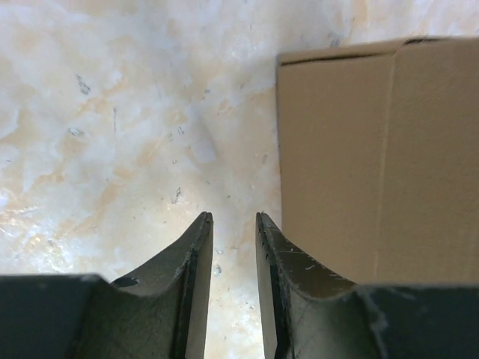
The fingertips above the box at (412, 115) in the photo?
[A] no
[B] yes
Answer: [A]
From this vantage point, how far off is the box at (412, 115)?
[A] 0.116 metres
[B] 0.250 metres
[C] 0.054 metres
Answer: [A]
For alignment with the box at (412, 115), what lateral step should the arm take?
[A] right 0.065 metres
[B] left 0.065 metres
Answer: [A]
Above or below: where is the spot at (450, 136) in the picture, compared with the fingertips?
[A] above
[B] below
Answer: [A]
